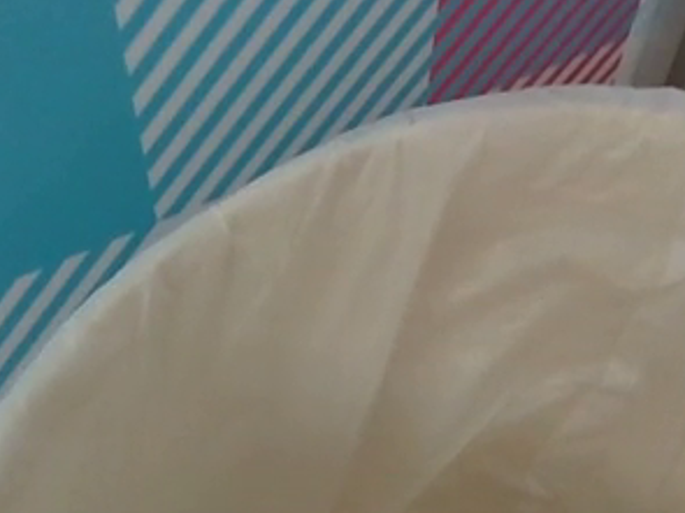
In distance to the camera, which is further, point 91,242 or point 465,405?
point 465,405

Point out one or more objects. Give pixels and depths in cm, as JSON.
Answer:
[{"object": "translucent bag liner", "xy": [507, 460], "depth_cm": 30.8}, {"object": "bin", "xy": [414, 159], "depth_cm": 20.6}]

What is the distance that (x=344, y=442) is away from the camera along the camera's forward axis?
0.849 ft

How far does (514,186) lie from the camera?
0.22m

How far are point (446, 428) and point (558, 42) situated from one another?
0.13 metres

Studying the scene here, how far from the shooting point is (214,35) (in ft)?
0.71

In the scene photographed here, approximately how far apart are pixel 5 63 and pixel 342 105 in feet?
0.31

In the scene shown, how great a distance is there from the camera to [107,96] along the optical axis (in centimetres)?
21.4

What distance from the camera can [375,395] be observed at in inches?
9.98

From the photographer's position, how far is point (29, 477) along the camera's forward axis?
0.16m

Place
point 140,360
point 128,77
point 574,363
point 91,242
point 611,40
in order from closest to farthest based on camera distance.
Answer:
point 140,360 → point 128,77 → point 91,242 → point 574,363 → point 611,40

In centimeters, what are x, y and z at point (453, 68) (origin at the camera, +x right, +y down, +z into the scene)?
(3.4, -5.7, 27.3)

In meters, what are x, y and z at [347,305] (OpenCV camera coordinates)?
(0.002, 0.012, 0.224)

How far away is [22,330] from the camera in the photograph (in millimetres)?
253

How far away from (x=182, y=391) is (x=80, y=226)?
5.9cm

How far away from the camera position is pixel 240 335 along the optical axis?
20.8 centimetres

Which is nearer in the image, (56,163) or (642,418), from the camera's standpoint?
(56,163)

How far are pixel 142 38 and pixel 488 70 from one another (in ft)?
0.39
